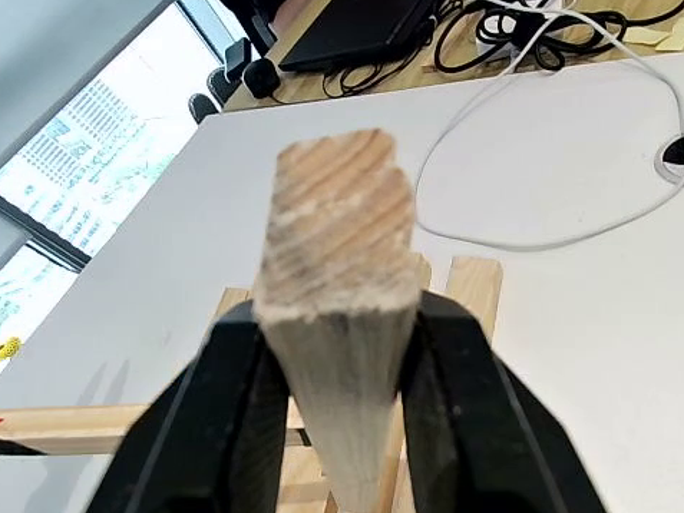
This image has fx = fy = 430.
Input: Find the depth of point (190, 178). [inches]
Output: About 28.3 in from the camera.
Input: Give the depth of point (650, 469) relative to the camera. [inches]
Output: 9.1 in.
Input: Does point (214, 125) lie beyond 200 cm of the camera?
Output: No.
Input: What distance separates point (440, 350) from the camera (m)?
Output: Close to 0.067 m.
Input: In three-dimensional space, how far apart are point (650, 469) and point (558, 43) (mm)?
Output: Best guess: 408 mm.
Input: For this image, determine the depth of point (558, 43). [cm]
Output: 45.7 cm, roughly.
